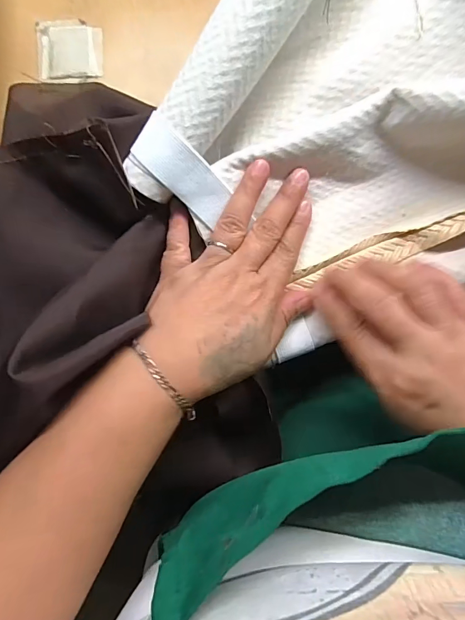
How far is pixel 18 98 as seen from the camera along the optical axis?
24.9 centimetres

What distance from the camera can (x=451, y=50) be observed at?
21.3cm

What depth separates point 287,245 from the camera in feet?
0.763

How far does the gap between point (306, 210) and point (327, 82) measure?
0.243ft

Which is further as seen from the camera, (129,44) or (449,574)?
(129,44)

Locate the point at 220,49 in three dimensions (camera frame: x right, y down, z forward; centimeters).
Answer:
(-0.6, -13.3, 18.9)

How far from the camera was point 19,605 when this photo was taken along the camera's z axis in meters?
0.165

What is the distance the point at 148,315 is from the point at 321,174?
5.40 inches

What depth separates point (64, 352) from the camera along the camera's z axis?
0.620 feet

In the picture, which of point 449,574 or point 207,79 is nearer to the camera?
point 449,574

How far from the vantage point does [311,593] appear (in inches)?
5.71

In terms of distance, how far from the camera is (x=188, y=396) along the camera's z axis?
0.199 m

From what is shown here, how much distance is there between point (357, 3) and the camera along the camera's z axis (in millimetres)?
212

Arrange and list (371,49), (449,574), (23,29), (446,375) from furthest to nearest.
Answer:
(23,29) → (371,49) → (446,375) → (449,574)

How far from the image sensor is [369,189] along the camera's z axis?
24.3cm

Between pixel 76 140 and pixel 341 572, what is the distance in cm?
24.4

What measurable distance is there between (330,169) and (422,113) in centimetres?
5.5

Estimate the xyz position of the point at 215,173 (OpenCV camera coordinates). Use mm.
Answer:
(-10, -80, 219)

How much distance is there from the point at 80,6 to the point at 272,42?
0.165 meters

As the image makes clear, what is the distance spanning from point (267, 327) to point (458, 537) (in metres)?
0.133

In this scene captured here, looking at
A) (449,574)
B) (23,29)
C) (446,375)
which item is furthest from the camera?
(23,29)

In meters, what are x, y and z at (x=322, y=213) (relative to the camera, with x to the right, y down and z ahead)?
(0.059, -0.064, 0.245)

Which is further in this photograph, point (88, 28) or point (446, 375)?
point (88, 28)
